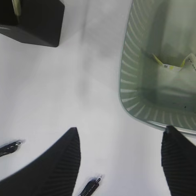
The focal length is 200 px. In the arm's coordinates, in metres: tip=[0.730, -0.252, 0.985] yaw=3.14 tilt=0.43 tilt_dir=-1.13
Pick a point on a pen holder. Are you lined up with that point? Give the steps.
Pen holder: at (30, 20)
Spot straight below the gripper: (138, 105)
Offset right in the picture ≈ -0.137 m
Offset up in the picture ≈ 0.112 m
Picture right, in the arm's axes = (cos(yaw), sin(yaw)) = (cos(3.14), sin(3.14)) = (-1.000, 0.002)
Picture up, in the arm's axes = (-sin(yaw), cos(yaw)) = (-0.002, -1.000)
Move = offset right · picture right + offset up · picture up = -0.137 · (-1.000, 0.002) + 0.112 · (-0.002, -1.000) = (0.137, -0.112) m
Target = tip + move = (0.730, -0.252) + (0.137, -0.112) = (0.867, -0.364) m
Length of the move = √(0.137² + (-0.112)²) = 0.177 m
Lined up (within 0.02 m)? 0.177 ≥ 0.02, so no
